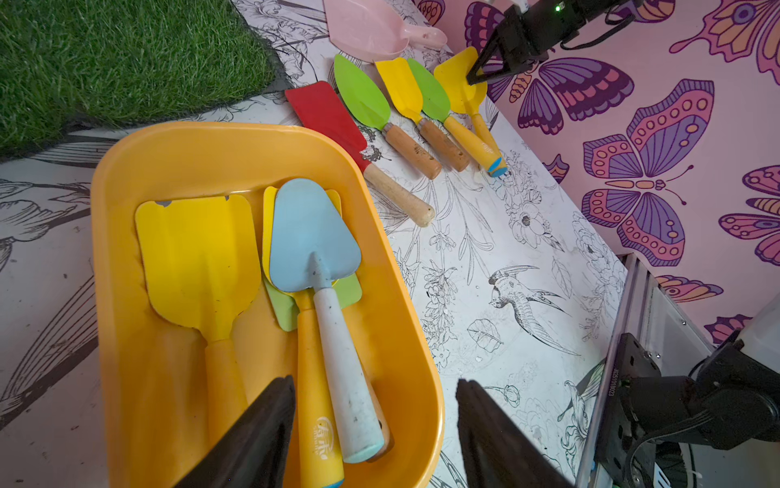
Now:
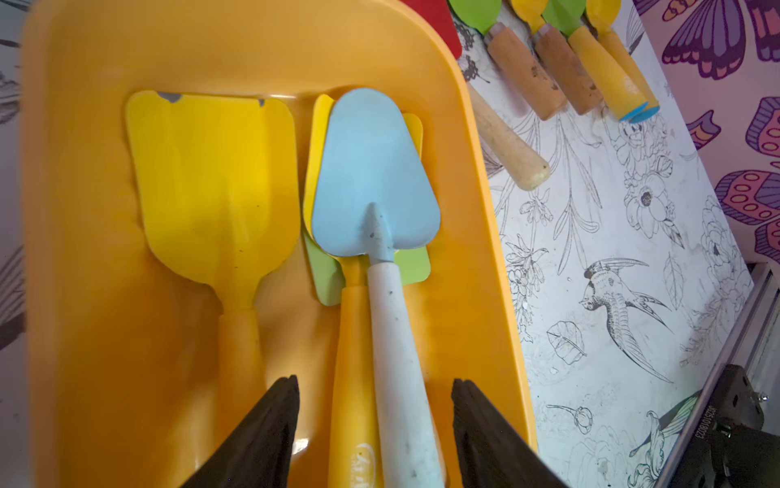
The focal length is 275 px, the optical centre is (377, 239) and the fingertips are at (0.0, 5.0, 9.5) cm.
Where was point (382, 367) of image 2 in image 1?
[328, 357]
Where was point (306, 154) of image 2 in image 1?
[261, 226]
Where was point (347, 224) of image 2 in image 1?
[296, 269]
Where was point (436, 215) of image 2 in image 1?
[357, 253]
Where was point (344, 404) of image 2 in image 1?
[306, 392]
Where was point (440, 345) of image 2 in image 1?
[378, 347]
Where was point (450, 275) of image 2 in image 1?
[375, 294]
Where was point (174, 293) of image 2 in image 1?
[169, 337]
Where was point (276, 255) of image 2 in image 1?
[244, 299]
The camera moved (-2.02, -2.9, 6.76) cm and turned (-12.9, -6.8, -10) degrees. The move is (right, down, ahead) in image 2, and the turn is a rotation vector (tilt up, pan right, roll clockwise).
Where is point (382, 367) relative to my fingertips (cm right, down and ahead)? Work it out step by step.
Same point in image 1: (328, 357)
Lens distortion: small
With the camera's turn undone = (328, 357) rotated by (12.9, 6.8, 10) degrees = (350, 281)
Disparity in y = 281 - 367 = -86 px
Pixels from centre = 281 - 239 = 42 px
Depth = (focal length * move down - pixels from centre * move ahead) / disparity = (275 * (-2.9) - 42 * 6.76) / (-86) = (-797.5 - 283.92) / (-86) = -1081.42 / (-86) = 12.6 cm
Right of the camera ~ 0.2 cm
Down from the camera ~ 5.5 cm
Offset = (right, down, depth) - fingertips = (0.2, 5.5, 12.6) - (0.0, 5.0, 9.5) = (0.2, 0.5, 3.1) cm
Between the fingers? no
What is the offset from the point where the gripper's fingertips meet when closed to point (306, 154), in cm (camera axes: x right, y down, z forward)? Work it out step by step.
Same point in image 1: (261, 226)
Lens distortion: small
With the camera's turn undone = (261, 226) rotated by (12.9, 6.8, 10) degrees = (303, 147)
Disparity in y = 147 - 154 = -7 px, too small to triangulate
Depth by eye ~ 15.2 cm
Right of the camera ~ -3.9 cm
Down from the camera ~ -4.4 cm
Offset = (right, down, depth) - fingertips = (-3.9, -4.4, 15.2) - (0.0, 5.0, 9.5) = (-3.9, -9.4, 5.7) cm
Between the fingers? no
